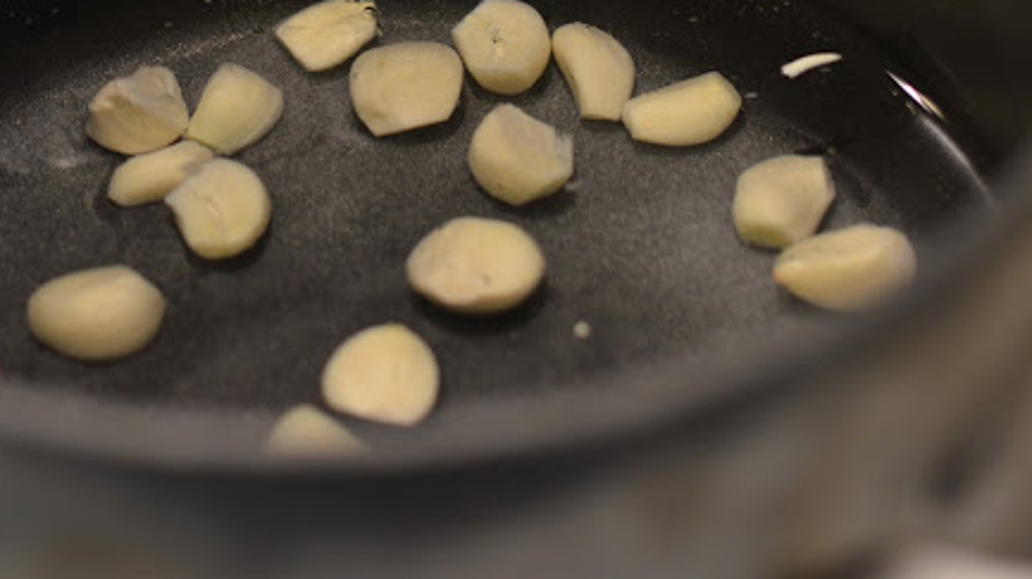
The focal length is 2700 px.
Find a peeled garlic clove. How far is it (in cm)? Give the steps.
Position in the image: (847, 268)
Endpoints: (773, 275), (914, 260)
Apparent size = sqrt((914 - 773)^2 + (275 - 260)^2) = 142 px
True size ≈ 2.3 cm
Distance from the camera = focal length * true size / apparent size = 2700 * 2.3 / 142 = 43.7 cm
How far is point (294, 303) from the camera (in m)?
0.453
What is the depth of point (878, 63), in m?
0.491
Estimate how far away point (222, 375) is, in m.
0.443
